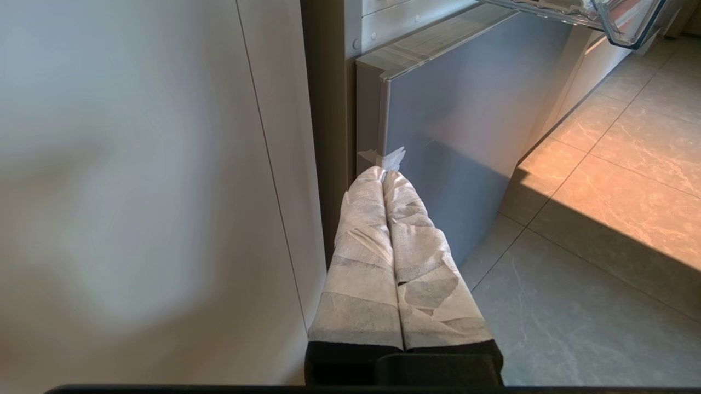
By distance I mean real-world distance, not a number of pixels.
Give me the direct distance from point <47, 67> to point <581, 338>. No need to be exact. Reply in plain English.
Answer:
Estimated: 1186 millimeters.
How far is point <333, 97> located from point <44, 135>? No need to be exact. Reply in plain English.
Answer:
About 263 millimeters, straight-line.
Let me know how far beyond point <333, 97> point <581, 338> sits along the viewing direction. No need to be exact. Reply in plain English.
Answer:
Roughly 550 millimeters.
